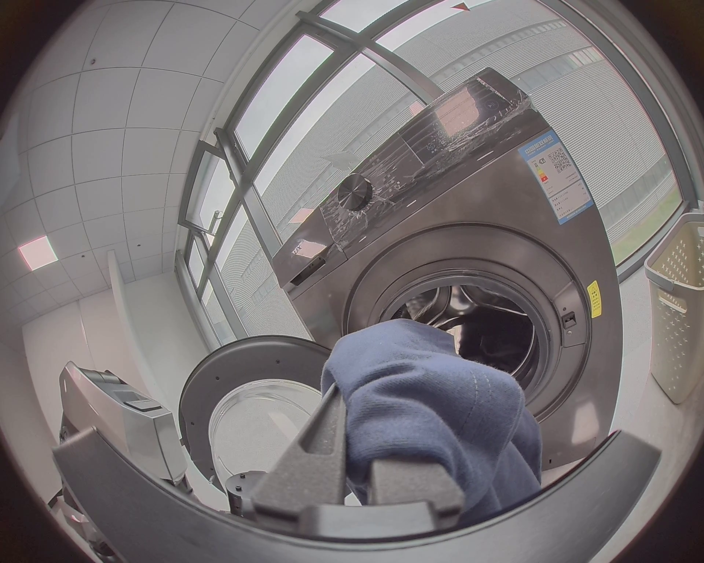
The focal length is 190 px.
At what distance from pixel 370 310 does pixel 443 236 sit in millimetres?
184

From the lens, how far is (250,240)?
1726 mm

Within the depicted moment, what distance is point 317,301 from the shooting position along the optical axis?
0.413 meters

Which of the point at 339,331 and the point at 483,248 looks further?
the point at 339,331

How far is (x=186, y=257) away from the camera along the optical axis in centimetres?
295.1

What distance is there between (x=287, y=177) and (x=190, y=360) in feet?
11.448

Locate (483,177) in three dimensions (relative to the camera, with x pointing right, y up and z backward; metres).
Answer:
(0.168, 0.132, -0.197)

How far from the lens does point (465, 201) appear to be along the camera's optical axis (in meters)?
0.218

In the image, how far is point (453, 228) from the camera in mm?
240

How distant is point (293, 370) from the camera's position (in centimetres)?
33.9

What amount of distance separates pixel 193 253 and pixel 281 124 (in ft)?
9.053

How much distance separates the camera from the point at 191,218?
225.5cm

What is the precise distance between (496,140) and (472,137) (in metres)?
0.032

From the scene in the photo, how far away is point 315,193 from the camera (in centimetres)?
125.3

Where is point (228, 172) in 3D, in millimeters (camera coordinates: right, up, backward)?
(-1330, 1162, -1657)

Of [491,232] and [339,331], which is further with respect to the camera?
[339,331]

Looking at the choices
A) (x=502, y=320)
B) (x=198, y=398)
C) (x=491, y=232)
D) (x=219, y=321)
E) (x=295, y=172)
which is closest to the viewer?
(x=491, y=232)

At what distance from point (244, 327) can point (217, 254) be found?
3.445 feet

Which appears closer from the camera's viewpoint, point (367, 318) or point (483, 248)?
point (483, 248)

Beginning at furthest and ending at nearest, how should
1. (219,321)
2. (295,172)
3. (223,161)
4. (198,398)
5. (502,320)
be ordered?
(219,321), (223,161), (295,172), (502,320), (198,398)

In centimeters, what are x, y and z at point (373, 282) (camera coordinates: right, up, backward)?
(3.7, -0.4, -33.4)

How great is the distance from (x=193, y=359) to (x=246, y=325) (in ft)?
5.697

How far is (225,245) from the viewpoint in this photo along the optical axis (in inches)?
81.71
